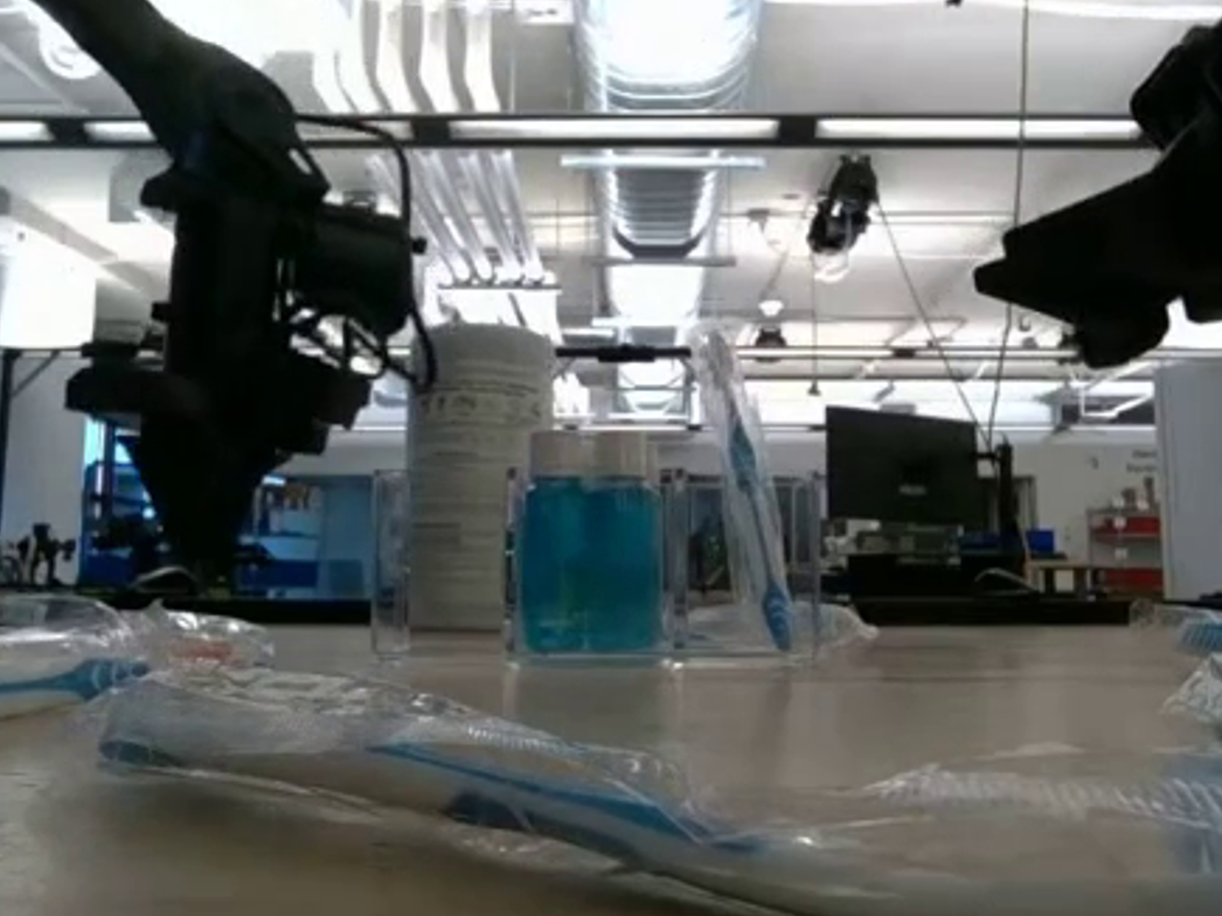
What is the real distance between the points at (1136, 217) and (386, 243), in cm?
40.4
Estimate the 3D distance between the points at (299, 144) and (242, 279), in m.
0.085
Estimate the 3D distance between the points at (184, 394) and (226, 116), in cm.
16.9
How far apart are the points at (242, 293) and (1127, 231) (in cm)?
43.6
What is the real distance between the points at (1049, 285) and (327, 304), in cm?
39.8
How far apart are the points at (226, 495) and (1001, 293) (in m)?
0.435
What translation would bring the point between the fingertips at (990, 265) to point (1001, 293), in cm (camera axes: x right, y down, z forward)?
1.1, 0.8, 1.5
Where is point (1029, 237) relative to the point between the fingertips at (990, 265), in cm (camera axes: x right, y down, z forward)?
0.6, -0.6, -2.3
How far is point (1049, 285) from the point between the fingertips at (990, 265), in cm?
3.7
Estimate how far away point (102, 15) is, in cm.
48.8
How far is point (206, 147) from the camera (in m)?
0.509
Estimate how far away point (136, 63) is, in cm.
49.5
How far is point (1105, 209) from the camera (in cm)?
34.6
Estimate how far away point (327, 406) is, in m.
0.502
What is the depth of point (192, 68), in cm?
50.0
